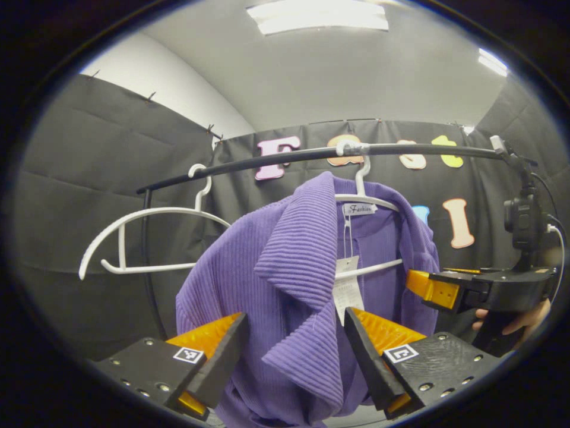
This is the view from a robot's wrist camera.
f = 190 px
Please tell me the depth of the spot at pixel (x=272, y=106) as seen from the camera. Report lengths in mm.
2282mm
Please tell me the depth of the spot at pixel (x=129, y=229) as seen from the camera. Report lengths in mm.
651mm
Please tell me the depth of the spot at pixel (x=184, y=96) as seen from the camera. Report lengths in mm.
1330mm
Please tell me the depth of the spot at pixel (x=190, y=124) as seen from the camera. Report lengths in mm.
1081mm
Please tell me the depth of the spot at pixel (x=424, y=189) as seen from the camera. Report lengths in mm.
838mm
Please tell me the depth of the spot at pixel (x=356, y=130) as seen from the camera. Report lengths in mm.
1035mm
